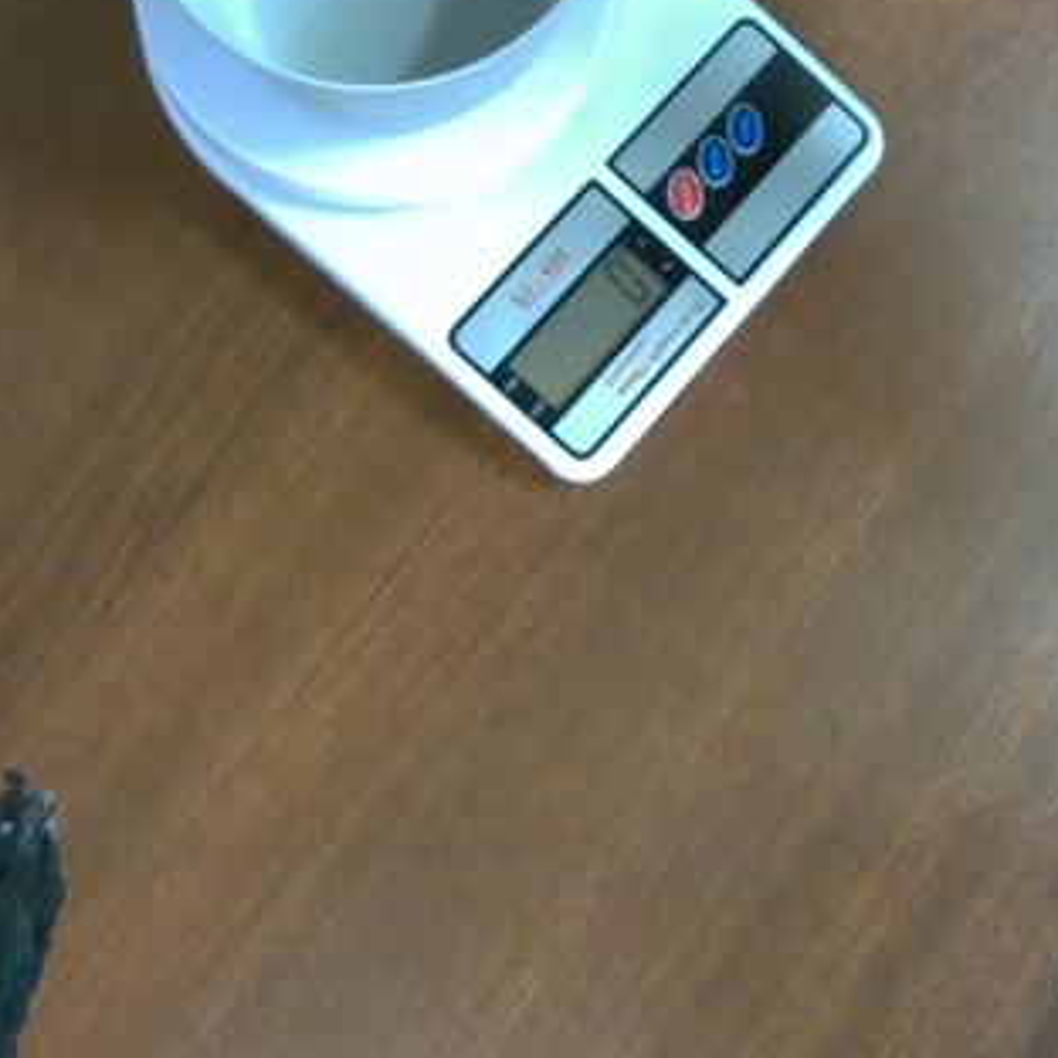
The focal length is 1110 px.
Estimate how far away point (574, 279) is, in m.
0.33
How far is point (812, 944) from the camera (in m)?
0.32
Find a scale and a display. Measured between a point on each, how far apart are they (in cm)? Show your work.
Scale: at (561, 228), depth ≈ 33.1 cm
Display: at (622, 293), depth ≈ 33.3 cm
Offset across the image ≈ 2.7 cm
Depth offset = 33.3 - 33.1 = 0.2 cm
Total distance = √(offset across the image² + depth offset²) = √(2.7² + 0.2²) = 2.7 cm
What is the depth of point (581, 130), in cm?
33.5
